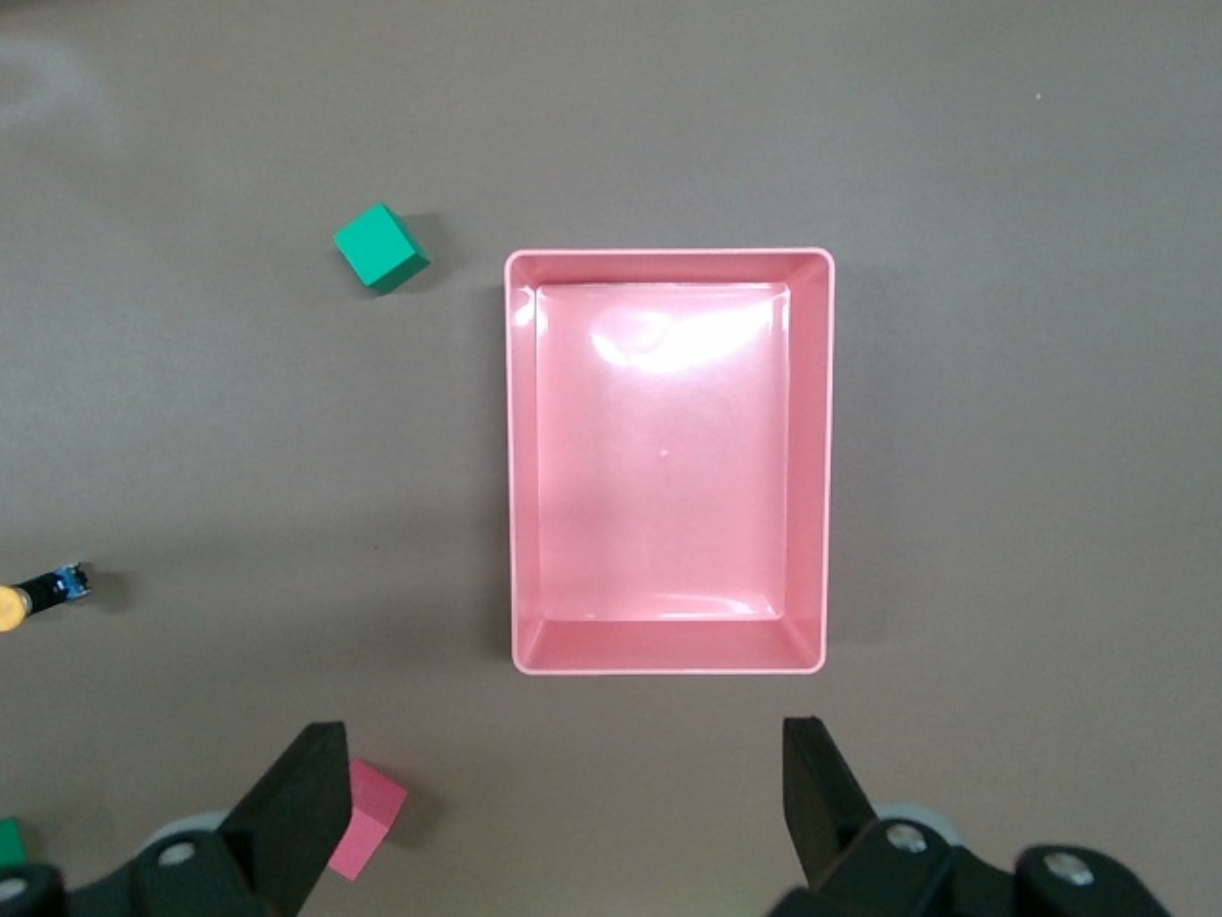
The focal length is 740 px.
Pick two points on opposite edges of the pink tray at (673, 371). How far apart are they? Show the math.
Physical size ≈ 32.4 cm
Opposite edges: (669, 252), (672, 672)
Size in pixels = √((672 - 669)² + (672 - 252)²) = 420 px
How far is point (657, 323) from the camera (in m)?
0.63
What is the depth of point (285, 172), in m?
0.63
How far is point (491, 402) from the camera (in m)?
0.65
